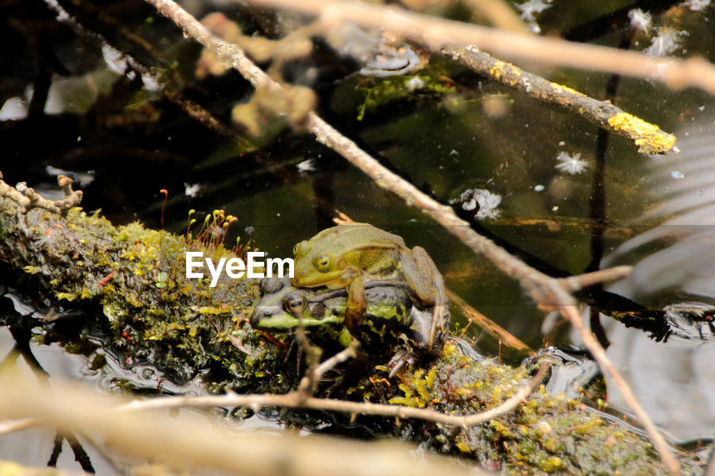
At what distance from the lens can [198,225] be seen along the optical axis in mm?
4439

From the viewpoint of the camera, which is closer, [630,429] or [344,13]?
[344,13]

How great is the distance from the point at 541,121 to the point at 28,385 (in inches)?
146

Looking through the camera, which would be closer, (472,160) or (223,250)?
(223,250)

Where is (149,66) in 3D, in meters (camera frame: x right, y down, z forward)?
(-1.63, -1.33, 5.32)

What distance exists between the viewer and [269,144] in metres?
4.91

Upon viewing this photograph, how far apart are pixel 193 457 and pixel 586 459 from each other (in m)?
2.32

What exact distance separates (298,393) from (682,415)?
2.06 metres

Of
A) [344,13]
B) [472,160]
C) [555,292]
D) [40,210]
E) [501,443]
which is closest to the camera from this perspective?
[344,13]

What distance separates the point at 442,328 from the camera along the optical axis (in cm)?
343

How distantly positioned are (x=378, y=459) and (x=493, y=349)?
270 centimetres

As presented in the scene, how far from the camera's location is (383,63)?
5.31 meters

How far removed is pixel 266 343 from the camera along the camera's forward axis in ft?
11.6

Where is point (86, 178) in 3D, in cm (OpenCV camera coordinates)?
(-187, -41, 464)

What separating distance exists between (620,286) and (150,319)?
106 inches

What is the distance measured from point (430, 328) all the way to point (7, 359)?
2360 mm

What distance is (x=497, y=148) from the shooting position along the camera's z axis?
4.79m

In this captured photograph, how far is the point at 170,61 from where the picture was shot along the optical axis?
5367mm

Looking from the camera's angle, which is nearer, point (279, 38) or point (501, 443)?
point (501, 443)

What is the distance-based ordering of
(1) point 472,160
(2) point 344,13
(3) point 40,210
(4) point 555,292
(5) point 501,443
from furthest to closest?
(1) point 472,160 > (3) point 40,210 > (5) point 501,443 > (4) point 555,292 > (2) point 344,13

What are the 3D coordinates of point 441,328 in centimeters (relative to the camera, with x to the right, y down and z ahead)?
(41, 45, 341)

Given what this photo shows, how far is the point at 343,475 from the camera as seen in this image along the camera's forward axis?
1.24 metres

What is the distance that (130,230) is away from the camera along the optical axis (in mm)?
3880
